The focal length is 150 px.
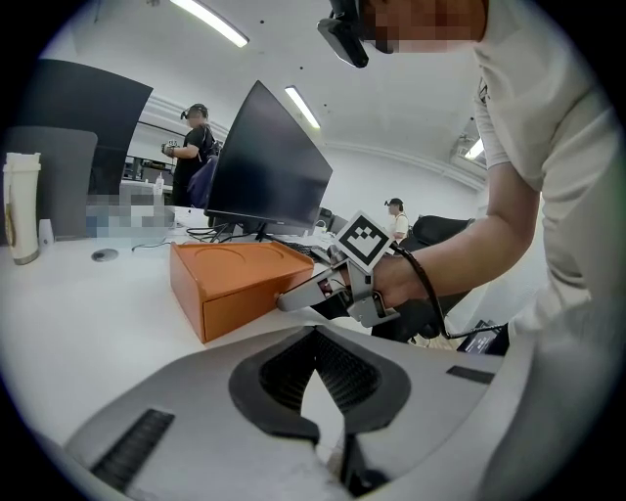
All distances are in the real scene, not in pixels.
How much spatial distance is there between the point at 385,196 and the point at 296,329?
12.369ft

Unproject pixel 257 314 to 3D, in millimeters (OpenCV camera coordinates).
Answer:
(-92, 102, 224)

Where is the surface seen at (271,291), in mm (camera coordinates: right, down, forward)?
(-70, 63, 234)

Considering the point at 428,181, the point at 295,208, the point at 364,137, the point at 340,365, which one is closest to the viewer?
the point at 340,365

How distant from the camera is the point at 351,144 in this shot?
3066 mm

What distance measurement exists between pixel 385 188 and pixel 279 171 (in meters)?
3.470

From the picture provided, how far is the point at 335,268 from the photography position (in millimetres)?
202

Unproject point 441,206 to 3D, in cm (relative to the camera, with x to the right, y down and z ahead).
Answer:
(292.5, -105.2, 269.9)

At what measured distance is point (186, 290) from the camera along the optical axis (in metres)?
0.151

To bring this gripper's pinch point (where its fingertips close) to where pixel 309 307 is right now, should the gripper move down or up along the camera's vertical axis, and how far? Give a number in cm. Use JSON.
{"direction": "down", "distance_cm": 6.4}

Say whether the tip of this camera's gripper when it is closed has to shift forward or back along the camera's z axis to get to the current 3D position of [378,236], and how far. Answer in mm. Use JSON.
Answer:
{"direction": "forward", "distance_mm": 81}

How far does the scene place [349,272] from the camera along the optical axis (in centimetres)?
18.6

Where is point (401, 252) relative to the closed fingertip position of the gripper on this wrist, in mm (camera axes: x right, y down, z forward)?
(115, -53, 81)

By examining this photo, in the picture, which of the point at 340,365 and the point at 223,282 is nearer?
the point at 340,365

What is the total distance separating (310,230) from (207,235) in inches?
30.79

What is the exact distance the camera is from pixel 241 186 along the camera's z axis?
0.367 m

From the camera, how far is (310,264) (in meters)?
0.340

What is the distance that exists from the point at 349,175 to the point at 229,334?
3962mm

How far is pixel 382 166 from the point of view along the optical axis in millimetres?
3105

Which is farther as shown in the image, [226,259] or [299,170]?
[299,170]

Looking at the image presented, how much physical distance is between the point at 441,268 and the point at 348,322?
207mm

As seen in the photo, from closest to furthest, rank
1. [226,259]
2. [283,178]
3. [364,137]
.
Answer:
[226,259]
[283,178]
[364,137]

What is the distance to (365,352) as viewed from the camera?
6.6 centimetres

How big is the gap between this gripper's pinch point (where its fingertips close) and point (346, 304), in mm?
131

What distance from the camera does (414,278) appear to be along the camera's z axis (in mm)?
185

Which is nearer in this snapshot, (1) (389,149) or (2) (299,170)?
(2) (299,170)

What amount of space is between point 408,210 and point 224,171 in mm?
3687
